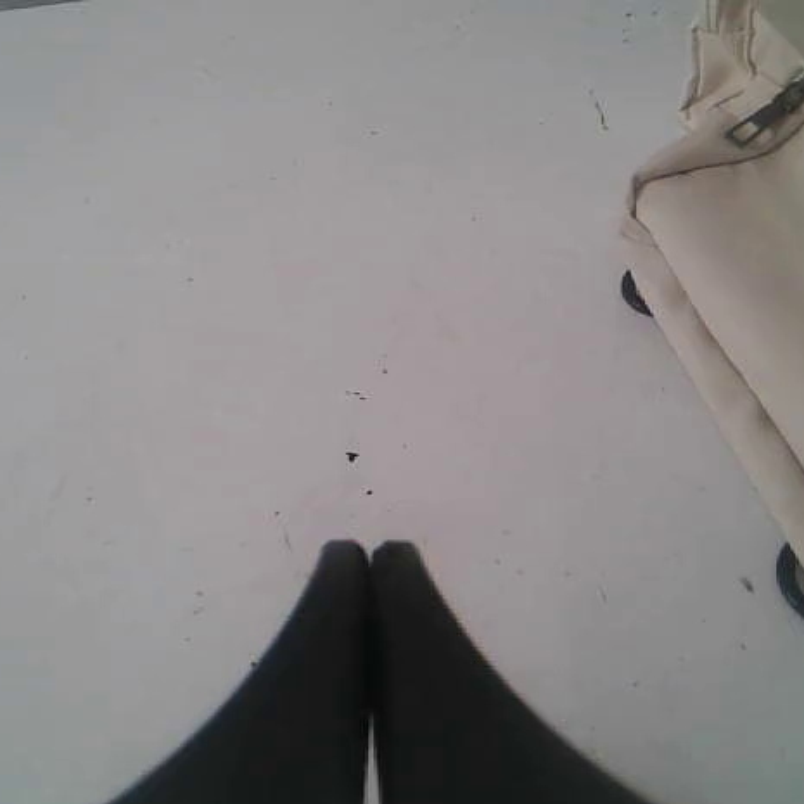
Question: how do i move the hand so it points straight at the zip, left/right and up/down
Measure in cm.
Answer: Right 15.8cm, then up 4.3cm

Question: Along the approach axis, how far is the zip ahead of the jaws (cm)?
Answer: About 26.3cm

